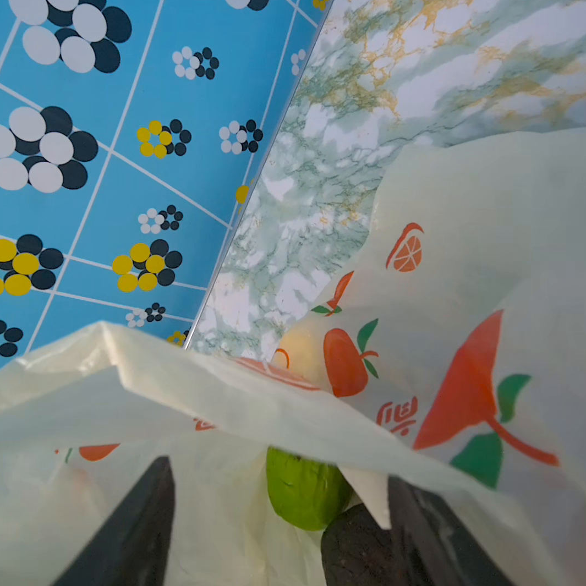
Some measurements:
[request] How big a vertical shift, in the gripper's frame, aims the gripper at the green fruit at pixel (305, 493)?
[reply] Down 161 mm.
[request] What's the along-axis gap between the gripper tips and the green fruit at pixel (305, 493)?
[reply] Roughly 100 mm.
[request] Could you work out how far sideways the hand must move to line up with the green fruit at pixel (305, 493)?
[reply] Right 20 mm.
